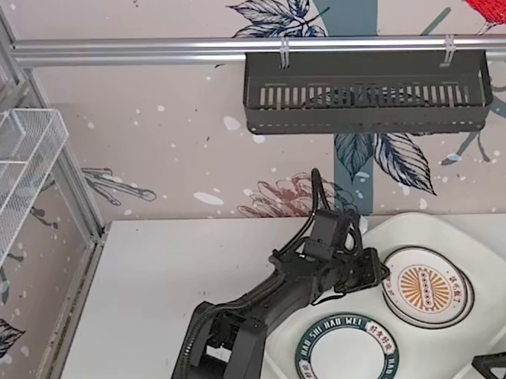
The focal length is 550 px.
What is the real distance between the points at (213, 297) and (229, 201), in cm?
24.4
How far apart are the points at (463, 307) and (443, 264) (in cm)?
10.6
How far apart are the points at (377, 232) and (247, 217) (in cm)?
33.2
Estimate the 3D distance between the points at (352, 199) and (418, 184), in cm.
14.9
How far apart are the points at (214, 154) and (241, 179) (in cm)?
8.1
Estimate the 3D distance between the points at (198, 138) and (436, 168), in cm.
49.7
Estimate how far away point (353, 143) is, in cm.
113.4
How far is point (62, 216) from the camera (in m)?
1.166
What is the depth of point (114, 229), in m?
1.251
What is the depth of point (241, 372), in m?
0.649
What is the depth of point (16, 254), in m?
1.005
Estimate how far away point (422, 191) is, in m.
1.228
